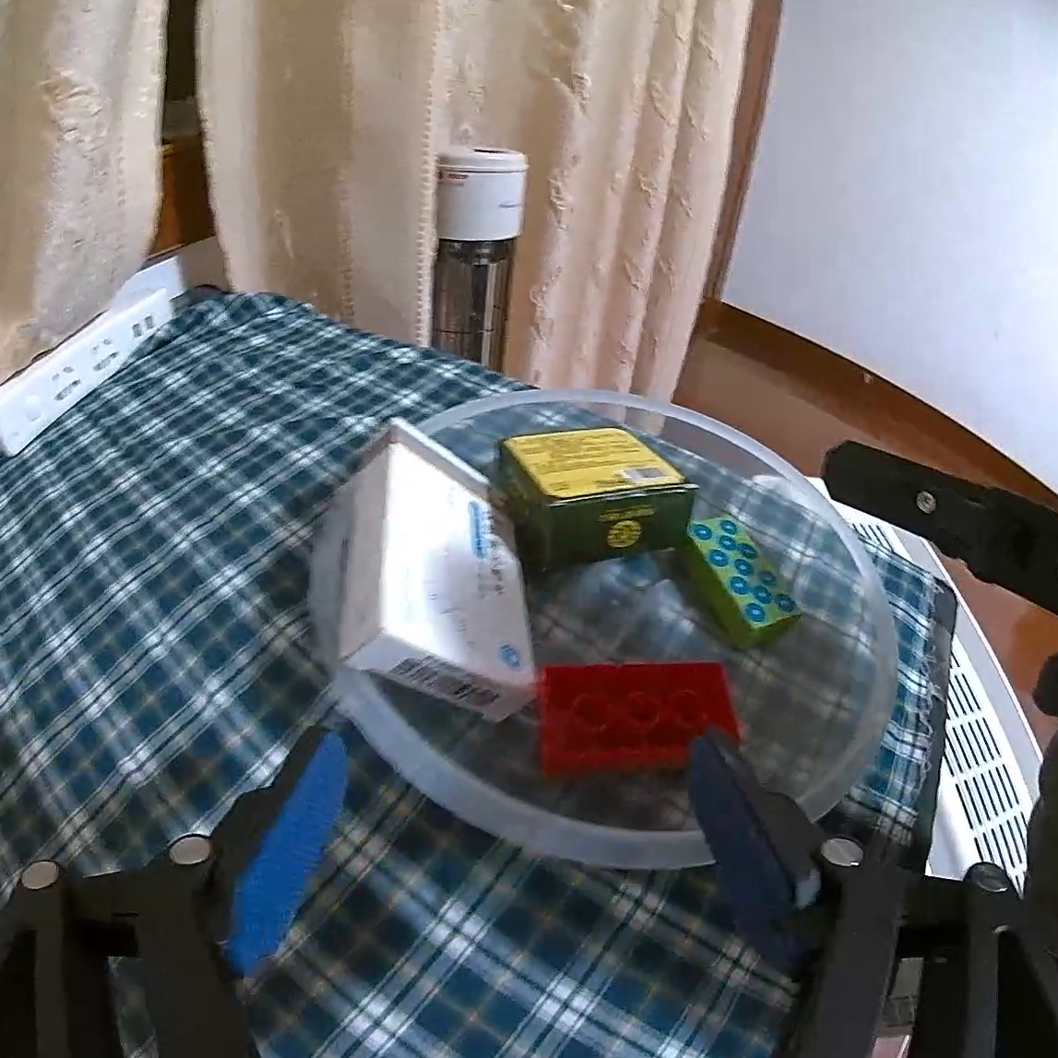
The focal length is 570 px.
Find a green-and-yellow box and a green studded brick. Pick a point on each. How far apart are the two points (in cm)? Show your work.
Green-and-yellow box: at (585, 493), depth ≈ 20.9 cm
Green studded brick: at (743, 593), depth ≈ 22.0 cm
Gap across the image ≈ 7.7 cm
Depth gap = 22.0 - 20.9 = 1.1 cm
Total distance = sqrt(gap across the image^2 + depth gap^2) = sqrt(7.7^2 + 1.1^2) = 7.8 cm
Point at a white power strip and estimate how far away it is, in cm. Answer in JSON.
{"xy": [47, 389], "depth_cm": 28.3}
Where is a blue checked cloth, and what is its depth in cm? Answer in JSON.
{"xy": [108, 585], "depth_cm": 21.2}
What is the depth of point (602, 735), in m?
0.170
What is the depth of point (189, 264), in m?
0.434
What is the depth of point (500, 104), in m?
0.583
